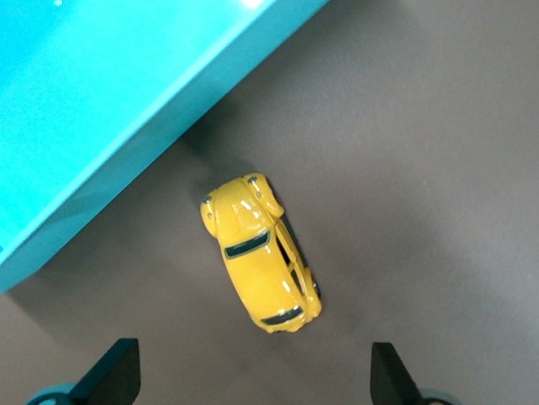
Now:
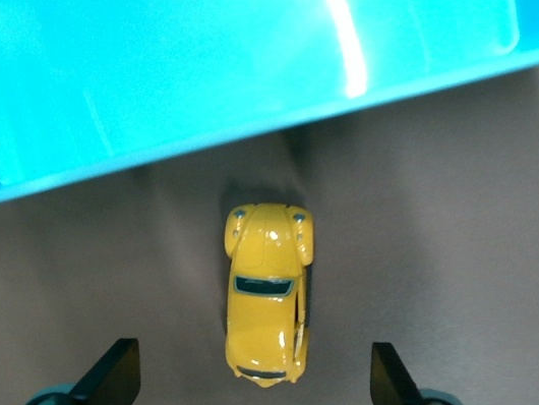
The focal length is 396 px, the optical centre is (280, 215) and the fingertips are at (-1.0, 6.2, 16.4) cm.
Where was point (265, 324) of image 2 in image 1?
[262, 274]
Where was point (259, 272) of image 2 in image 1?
[240, 236]
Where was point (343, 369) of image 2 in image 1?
[356, 290]
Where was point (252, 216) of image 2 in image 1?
[217, 196]
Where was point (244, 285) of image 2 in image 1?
[233, 251]
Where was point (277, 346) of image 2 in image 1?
[284, 291]
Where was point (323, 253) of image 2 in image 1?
[290, 202]
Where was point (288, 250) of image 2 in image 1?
[254, 208]
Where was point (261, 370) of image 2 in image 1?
[281, 313]
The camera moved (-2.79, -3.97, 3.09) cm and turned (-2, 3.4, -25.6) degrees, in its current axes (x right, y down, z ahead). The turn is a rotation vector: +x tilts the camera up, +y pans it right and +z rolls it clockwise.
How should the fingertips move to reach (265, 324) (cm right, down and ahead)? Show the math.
Match in image 1: (262, 274)
Lens distortion: small
Without the rotation = (262, 274) rotated by (2, -3.4, 25.6) degrees = (218, 242)
Shift in y = 242 - 324 = -82 px
Pixels from centre = 242 - 215 = 27 px
Depth = (focal length × move down - pixels from centre × move ahead) / shift = (396 × (-3.97) - 27 × 3.09) / (-82) = (-1572.12 - 83.43) / (-82) = -1655.55 / (-82) = 20.2 cm
Right of the camera = (x - centre x) × depth / focal length = (265 - 280) × 20.2 / 396 = -0.8 cm
Down from the camera = (y - centre y) × depth / focal length = (324 - 215) × 20.2 / 396 = 5.6 cm
From the fingertips = (right, down, depth) - fingertips = (-0.8, 5.6, 20.2) - (-1.0, 6.2, 16.4) = (0.2, -0.6, 3.8) cm
Would closing now pinch that exact spot? no
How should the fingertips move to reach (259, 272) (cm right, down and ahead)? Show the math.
Match in image 1: (240, 236)
Lens distortion: small
Without the rotation = (240, 236) rotated by (2, -3.4, 25.6) degrees = (215, 198)
Shift in y = 198 - 272 = -74 px
Pixels from centre = 198 - 215 = -17 px
Depth = (focal length × move down - pixels from centre × move ahead) / shift = (396 × (-3.97) - (-17) × 3.09) / (-74) = (-1572.12 - (-52.53)) / (-74) = -1519.59 / (-74) = 20.5 cm
Right of the camera = (x - centre x) × depth / focal length = (259 - 280) × 20.5 / 396 = -1.1 cm
Down from the camera = (y - centre y) × depth / focal length = (272 - 215) × 20.5 / 396 = 3.0 cm
From the fingertips = (right, down, depth) - fingertips = (-1.1, 3.0, 20.5) - (-1.0, 6.2, 16.4) = (-0.1, -3.2, 4.1) cm
Would closing now pinch that exact spot? no
